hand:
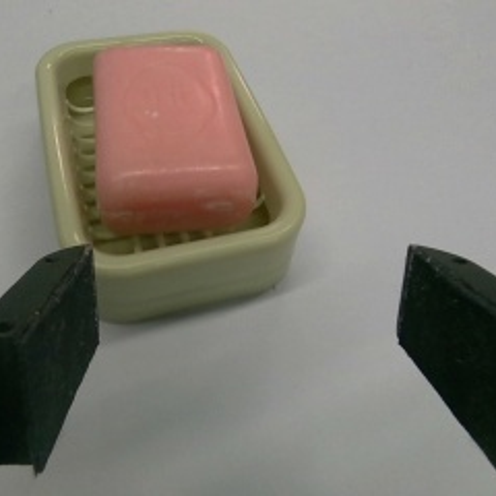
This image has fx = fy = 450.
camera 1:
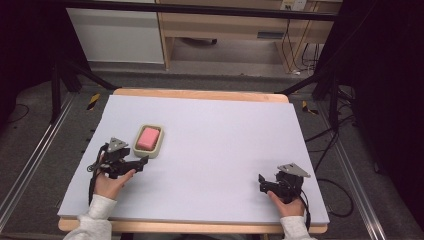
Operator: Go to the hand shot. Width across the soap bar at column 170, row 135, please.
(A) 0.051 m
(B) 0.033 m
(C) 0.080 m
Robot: (A)
